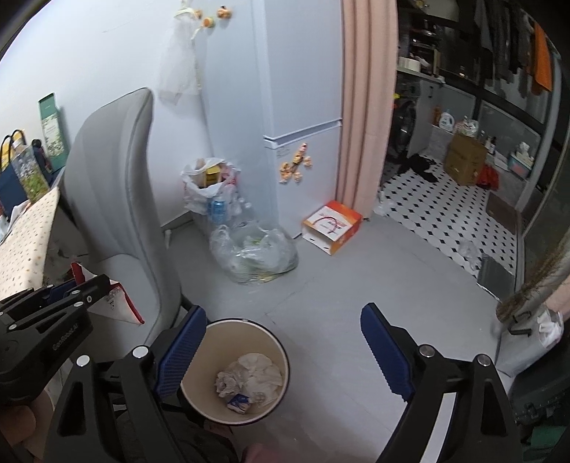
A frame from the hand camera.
What's the depth of the pink curtain seen at (369, 103) in this frame?
Options: 2.576 metres | 0.832 metres | 4.534 metres | 1.464 metres

0.832 metres

In the actual world, the pink curtain seen at (369, 103) is how far from the plain grey floor seen at (356, 279)?
Options: 0.815 metres | 0.479 metres

0.815 metres

Give an estimate of the distance between pixel (154, 172) and pixel (402, 200).
Options: 3.218 metres | 1.616 metres

1.616 metres

How far away from the viewer does the plain grey floor seen at (356, 279) sit?
Options: 1.011 metres | 0.590 metres | 0.344 metres | 1.735 metres

1.011 metres

Is pixel (283, 325) or pixel (306, 202) the nearer one?
Options: pixel (283, 325) | pixel (306, 202)

pixel (283, 325)

Camera distance of pixel (154, 172)?
Options: 1.054 metres | 1.521 metres | 3.170 metres | 2.196 metres

1.054 metres

When you look at this picture and think about how far things are from the camera, which would you say is nearer, pixel (237, 379) or pixel (402, 200)?
Options: pixel (402, 200) | pixel (237, 379)

pixel (237, 379)

what is distance of pixel (157, 161) to the camera
Options: 1.705 metres | 4.656 metres | 2.817 metres | 1.031 metres

1.031 metres

